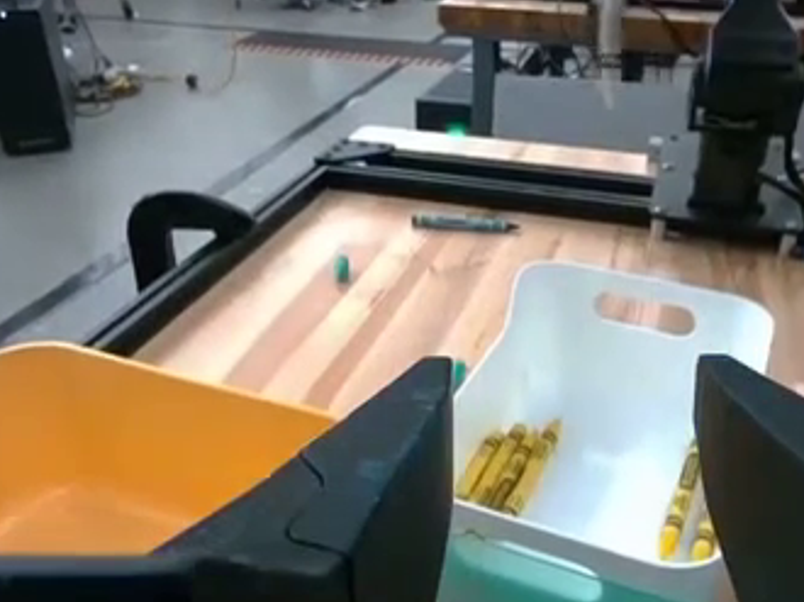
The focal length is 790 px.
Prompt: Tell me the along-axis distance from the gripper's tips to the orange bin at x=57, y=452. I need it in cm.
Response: Around 22.8 cm forward.

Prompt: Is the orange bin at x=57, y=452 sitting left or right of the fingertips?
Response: Left, no doubt.

